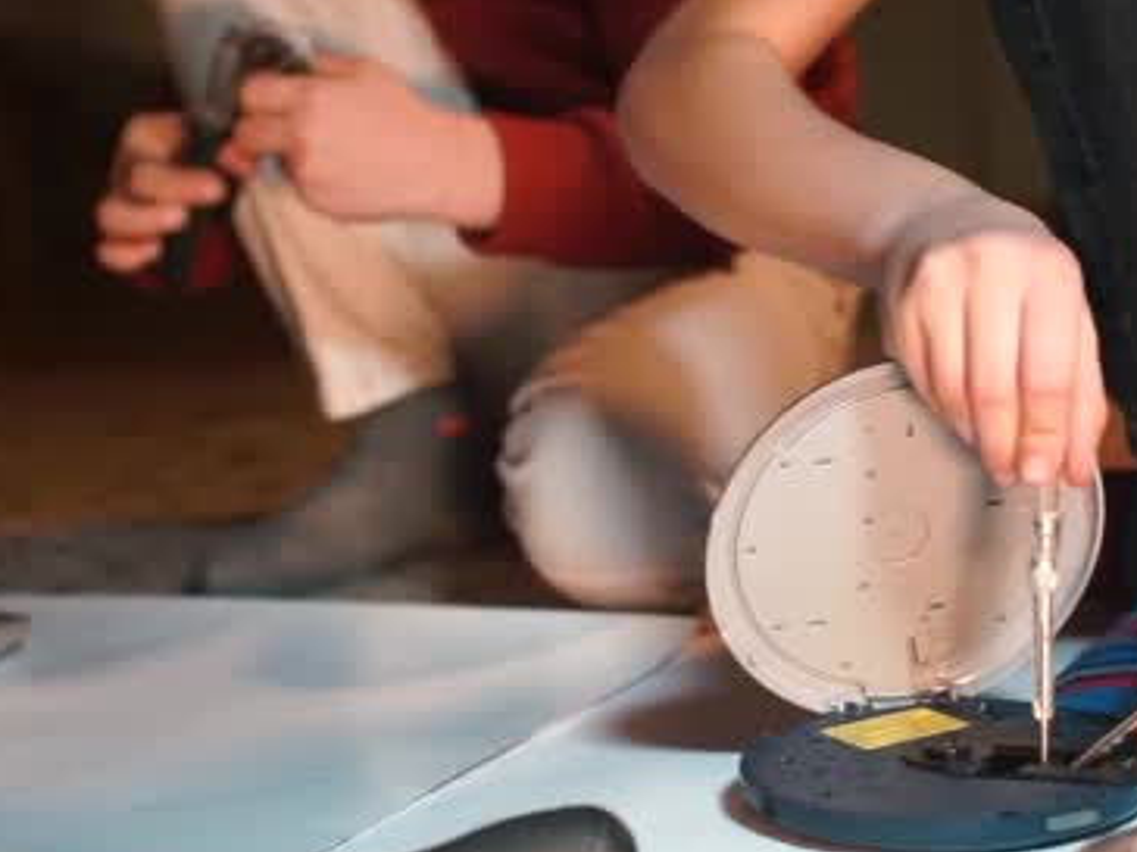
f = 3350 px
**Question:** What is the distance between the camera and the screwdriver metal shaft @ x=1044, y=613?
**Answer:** 1087 mm

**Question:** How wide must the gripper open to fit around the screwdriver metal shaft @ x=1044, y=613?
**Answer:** 8 mm

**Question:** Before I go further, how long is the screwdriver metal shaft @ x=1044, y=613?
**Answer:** 90 mm

